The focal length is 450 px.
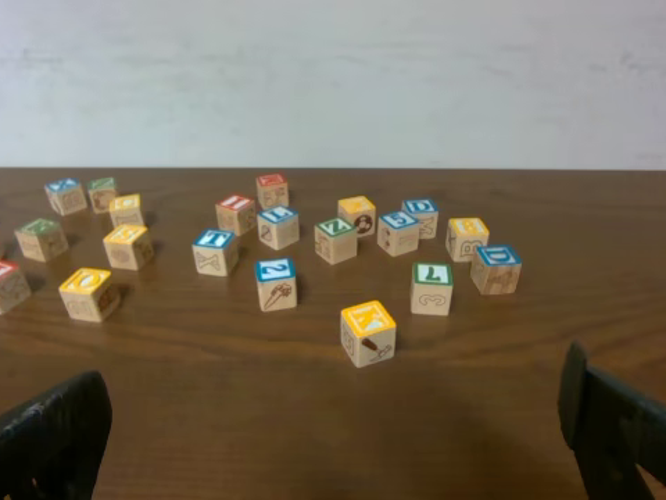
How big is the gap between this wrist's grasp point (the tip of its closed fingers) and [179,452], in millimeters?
206

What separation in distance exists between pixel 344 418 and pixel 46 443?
0.226 metres

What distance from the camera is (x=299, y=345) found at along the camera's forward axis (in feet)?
1.091

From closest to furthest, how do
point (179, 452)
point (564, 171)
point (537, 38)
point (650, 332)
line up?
1. point (179, 452)
2. point (650, 332)
3. point (537, 38)
4. point (564, 171)

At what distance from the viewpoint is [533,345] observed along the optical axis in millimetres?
330

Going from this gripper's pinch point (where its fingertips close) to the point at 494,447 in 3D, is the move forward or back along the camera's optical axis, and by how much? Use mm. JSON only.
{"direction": "forward", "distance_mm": 167}

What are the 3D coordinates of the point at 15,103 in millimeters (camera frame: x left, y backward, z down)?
(419, -586, -193)

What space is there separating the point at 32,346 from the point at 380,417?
0.862ft

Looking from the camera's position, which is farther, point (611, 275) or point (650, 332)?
point (611, 275)

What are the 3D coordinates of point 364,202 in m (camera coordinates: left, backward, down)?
(-0.032, -0.457, -0.048)

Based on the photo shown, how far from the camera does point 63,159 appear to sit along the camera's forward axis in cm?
62.6

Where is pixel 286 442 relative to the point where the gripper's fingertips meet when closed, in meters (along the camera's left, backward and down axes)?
(0.027, -0.172, 0.080)

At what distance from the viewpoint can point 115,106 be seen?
58.2 cm

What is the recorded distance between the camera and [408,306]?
1.212 ft

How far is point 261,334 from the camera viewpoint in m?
0.343

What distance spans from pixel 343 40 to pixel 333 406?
423 millimetres

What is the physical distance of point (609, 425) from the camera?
80mm

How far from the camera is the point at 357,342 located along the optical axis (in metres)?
0.303

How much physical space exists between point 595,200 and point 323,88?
35.1cm

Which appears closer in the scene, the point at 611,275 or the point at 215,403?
the point at 215,403

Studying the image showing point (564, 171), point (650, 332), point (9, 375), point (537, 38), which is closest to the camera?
point (9, 375)

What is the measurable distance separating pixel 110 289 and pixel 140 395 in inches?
4.10

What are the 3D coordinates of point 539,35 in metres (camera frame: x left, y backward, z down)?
(-0.238, -0.516, -0.247)

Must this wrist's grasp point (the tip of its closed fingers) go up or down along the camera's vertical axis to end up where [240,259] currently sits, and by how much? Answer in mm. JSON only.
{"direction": "up", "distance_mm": 26}

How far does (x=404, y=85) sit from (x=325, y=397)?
1.333 feet

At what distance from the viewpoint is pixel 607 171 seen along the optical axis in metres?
0.595

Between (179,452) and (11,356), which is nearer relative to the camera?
(179,452)
